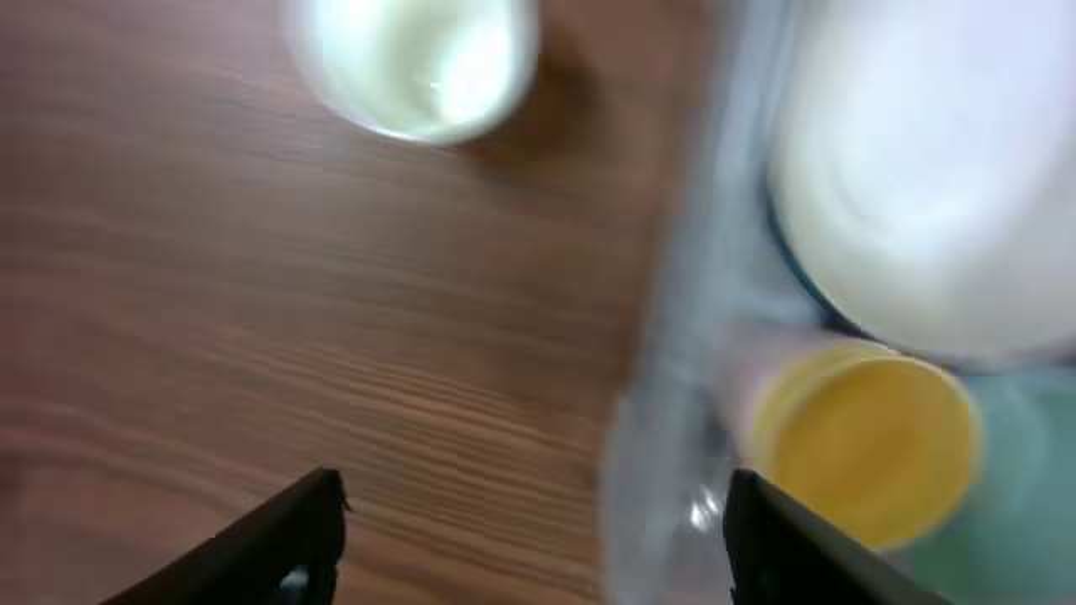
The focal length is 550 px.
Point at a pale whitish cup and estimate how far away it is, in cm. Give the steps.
Location: (412, 59)
Edges: (301, 73), (533, 73)
Span in pixels = 533 - 301 = 232 px
Actual span ~ 11.4 cm
Depth = focal length * actual span / span in pixels = 550 * 11.4 / 232 = 27.0 cm
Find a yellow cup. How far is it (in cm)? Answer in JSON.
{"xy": [866, 437], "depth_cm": 17.5}
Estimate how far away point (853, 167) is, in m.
0.251
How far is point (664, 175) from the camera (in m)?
0.274
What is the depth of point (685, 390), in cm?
30.1
